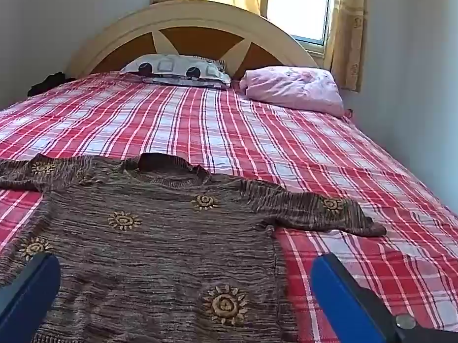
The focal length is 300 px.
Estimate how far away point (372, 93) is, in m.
1.968
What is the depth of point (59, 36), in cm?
200.8
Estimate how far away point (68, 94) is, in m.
1.350
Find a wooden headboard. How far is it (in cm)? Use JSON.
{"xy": [187, 27], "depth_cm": 186.9}
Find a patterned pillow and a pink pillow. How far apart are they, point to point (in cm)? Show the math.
Patterned pillow: at (152, 68), depth ≈ 167.3 cm
Pink pillow: at (297, 87), depth ≈ 153.8 cm
Offset in the image plane ≈ 81.3 cm
Depth offset = 167.3 - 153.8 = 13.5 cm
Straight-line distance = sqrt(offset in the image plane^2 + depth offset^2) = sqrt(81.3^2 + 13.5^2) = 82.4 cm
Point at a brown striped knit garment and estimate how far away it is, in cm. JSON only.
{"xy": [171, 301], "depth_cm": 33.5}
